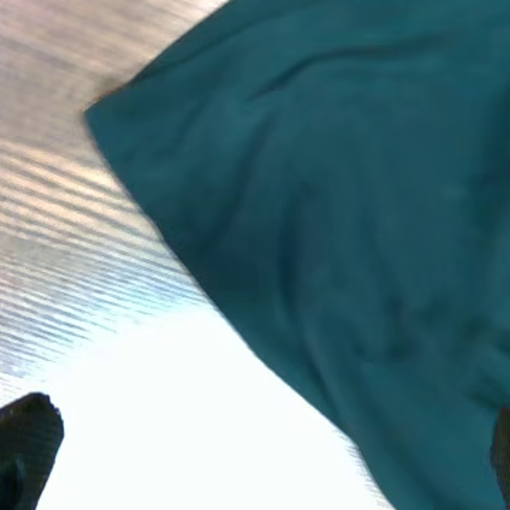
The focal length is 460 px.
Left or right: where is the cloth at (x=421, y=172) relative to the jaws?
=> right
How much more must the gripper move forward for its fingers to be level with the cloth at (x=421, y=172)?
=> approx. 5.9 inches
